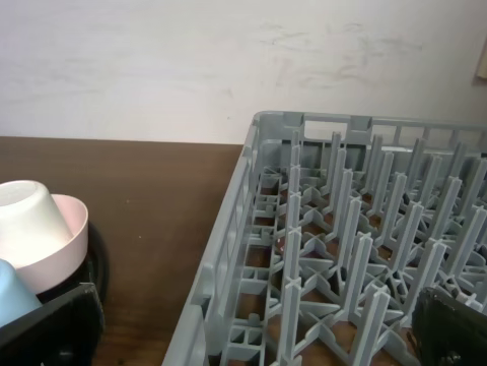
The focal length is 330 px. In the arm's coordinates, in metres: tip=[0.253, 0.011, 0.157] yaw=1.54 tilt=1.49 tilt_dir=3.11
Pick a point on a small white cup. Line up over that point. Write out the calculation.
Small white cup: pixel (23, 232)
Spot straight below the gripper: below the picture
Gap right in the picture: about -0.211 m
Gap up in the picture: about 0.169 m
Picture right, in the arm's axes = (cos(yaw), sin(yaw)) = (cos(1.54), sin(1.54)) = (0.031, 1.000)
Picture up, in the arm's axes = (-sin(yaw), cos(yaw)) = (-1.000, 0.031)
Move = gap right * picture right + gap up * picture up = -0.211 * (0.031, 1.000) + 0.169 * (-1.000, 0.031) = (-0.176, -0.206) m
Goal = tip + move = (0.253, 0.011) + (-0.176, -0.206) = (0.077, -0.195) m
Length of the move = sqrt((-0.176)^2 + (-0.206)^2) = 0.271 m
Lined up already (within 0.02 m)? 0.271 >= 0.02, so no
